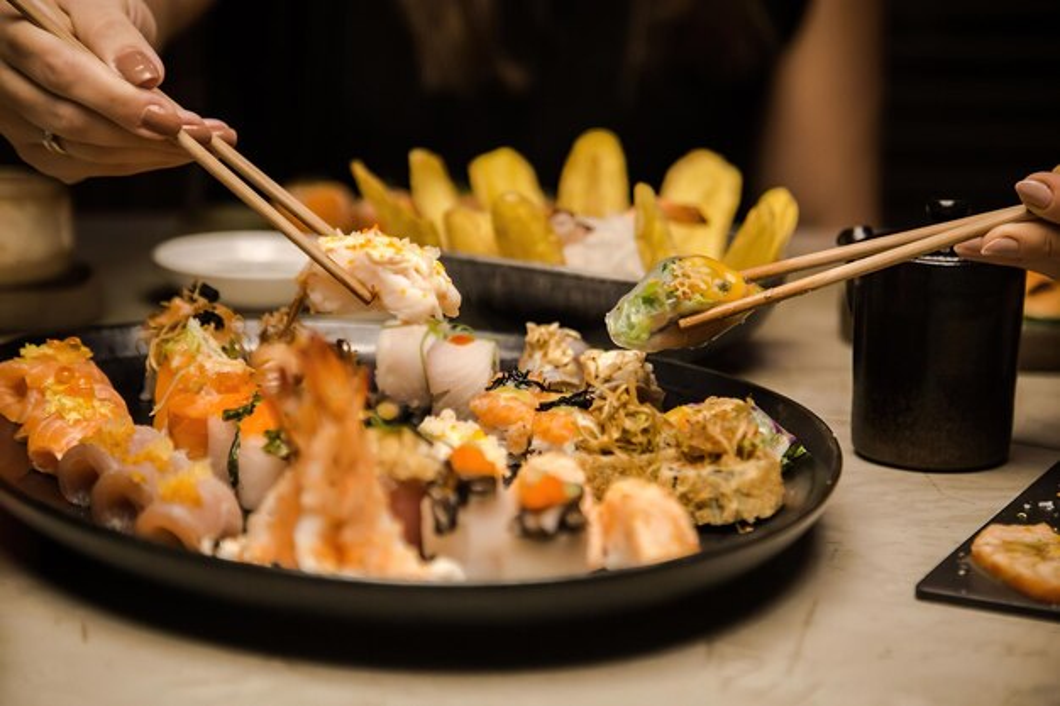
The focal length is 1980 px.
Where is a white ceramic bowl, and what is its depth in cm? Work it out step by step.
Pixel: (236, 264)
Edge pixels: (153, 253), (297, 273)
Apparent size = sqrt((297 - 153)^2 + (273 - 253)^2) = 145 px
Actual size: about 7.5 cm
Distance from the camera = focal length * actual size / apparent size = 1980 * 7.5 / 145 = 102.4 cm
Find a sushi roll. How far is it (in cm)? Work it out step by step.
Pixel: (385, 276)
Edge pixels: (305, 268), (459, 293)
Apparent size = sqrt((459 - 305)^2 + (293 - 268)^2) = 156 px
Actual size: about 5.7 cm
Distance from the camera = focal length * actual size / apparent size = 1980 * 5.7 / 156 = 72.3 cm
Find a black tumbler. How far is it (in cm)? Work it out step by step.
Pixel: (935, 363)
Edge pixels: (923, 469), (949, 251)
Apparent size = sqrt((949 - 923)^2 + (469 - 251)^2) = 220 px
Actual size: about 8.1 cm
Distance from the camera = focal length * actual size / apparent size = 1980 * 8.1 / 220 = 72.9 cm
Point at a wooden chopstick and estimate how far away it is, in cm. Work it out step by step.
Pixel: (867, 261)
Edge pixels: (678, 322), (1026, 210)
Apparent size = sqrt((1026 - 678)^2 + (322 - 210)^2) = 366 px
Actual size: about 12.4 cm
Distance from the camera = focal length * actual size / apparent size = 1980 * 12.4 / 366 = 67.1 cm
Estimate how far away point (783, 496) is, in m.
0.67
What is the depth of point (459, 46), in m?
1.29
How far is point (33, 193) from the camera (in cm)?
92.1
